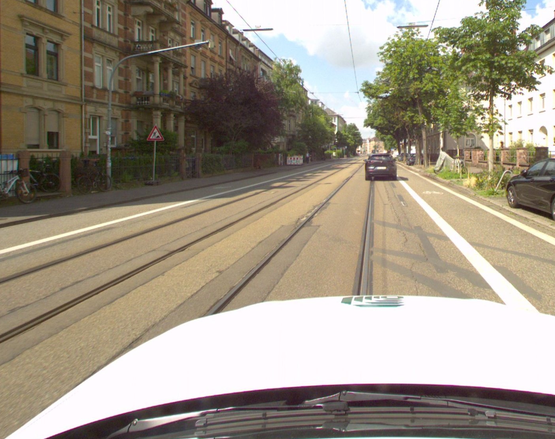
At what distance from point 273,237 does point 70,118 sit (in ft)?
69.0

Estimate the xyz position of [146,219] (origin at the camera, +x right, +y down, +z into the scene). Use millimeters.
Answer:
(-2988, -77, 10322)

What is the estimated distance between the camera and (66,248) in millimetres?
7623

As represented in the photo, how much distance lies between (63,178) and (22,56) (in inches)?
366

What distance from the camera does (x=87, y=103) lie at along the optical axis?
25.3 metres

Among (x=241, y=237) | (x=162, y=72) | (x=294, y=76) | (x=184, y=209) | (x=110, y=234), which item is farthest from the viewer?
(x=294, y=76)

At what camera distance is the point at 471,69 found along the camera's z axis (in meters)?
12.8

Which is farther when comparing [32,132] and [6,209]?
[32,132]

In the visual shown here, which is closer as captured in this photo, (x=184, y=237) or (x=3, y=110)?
(x=184, y=237)

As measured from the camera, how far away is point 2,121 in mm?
20503

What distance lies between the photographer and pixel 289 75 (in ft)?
161

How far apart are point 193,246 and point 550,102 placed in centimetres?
3233

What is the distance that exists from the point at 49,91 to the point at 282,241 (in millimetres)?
20689

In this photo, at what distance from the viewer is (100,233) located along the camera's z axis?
8.73 meters

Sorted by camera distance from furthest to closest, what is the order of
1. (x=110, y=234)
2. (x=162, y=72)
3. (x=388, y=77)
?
(x=388, y=77)
(x=162, y=72)
(x=110, y=234)

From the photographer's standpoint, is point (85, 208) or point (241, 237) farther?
point (85, 208)

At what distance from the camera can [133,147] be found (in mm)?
26320

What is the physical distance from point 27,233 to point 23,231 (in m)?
0.62

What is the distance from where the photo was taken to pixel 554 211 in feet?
24.1

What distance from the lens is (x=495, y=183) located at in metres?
13.9

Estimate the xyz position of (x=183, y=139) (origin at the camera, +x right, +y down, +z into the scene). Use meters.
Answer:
(-7.10, -6.39, 32.26)

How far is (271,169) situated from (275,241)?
1250 inches

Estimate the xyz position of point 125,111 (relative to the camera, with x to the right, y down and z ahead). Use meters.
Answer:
(-10.09, -7.42, 28.56)
